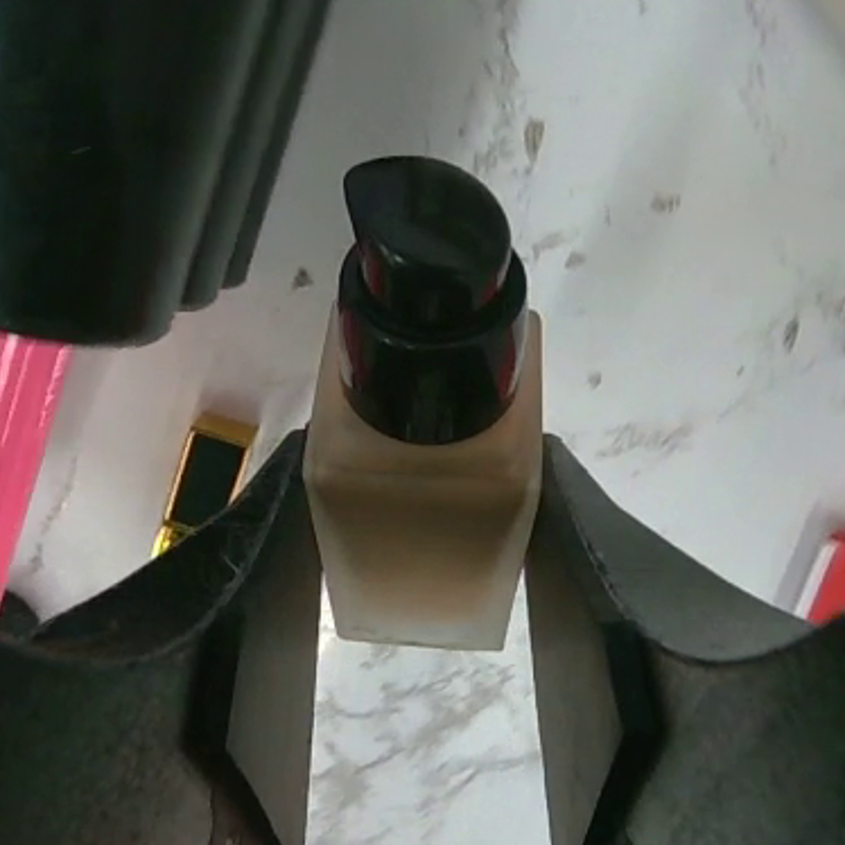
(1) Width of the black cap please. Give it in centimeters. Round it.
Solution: 2
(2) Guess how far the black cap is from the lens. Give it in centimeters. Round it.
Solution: 9
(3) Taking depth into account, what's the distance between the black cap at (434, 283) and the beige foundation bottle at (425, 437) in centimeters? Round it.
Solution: 3
